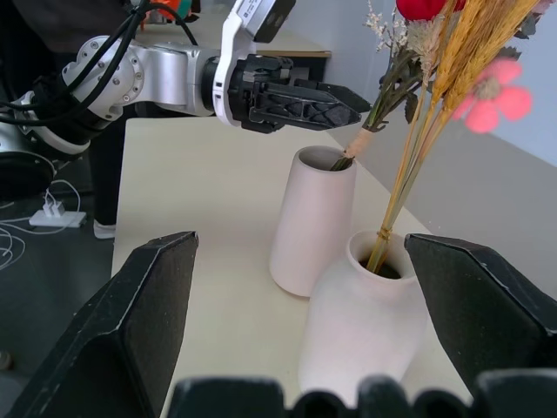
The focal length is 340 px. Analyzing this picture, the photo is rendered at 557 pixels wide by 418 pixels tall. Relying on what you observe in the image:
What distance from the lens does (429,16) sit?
15.6 cm

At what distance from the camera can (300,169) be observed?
0.28m

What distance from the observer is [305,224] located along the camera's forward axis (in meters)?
0.30

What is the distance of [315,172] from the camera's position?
27.4cm

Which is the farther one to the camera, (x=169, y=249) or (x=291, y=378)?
(x=291, y=378)

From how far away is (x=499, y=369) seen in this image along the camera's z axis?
0.07 metres

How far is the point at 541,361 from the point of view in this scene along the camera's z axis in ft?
0.20

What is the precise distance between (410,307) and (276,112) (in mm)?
164

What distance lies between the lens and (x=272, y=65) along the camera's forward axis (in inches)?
10.39

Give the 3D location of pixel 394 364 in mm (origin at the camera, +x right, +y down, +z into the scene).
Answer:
(77, 100, 218)

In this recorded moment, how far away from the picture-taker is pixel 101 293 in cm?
6.5

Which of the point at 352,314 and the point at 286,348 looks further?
the point at 286,348

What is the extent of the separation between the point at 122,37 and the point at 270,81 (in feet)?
0.40

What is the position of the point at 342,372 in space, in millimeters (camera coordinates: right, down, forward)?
(45, 108, 225)

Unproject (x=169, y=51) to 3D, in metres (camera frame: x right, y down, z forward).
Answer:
(-0.086, -0.127, 0.279)

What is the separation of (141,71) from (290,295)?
24.5cm

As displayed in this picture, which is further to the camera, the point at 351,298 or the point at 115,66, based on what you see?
the point at 115,66

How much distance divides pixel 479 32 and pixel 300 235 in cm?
20.2

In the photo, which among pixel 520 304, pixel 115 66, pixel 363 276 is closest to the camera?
pixel 520 304

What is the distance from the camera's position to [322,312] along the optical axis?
22.0cm

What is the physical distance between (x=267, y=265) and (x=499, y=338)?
12.51 inches

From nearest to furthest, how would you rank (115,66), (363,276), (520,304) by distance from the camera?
(520,304), (363,276), (115,66)

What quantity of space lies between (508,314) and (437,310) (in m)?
0.03
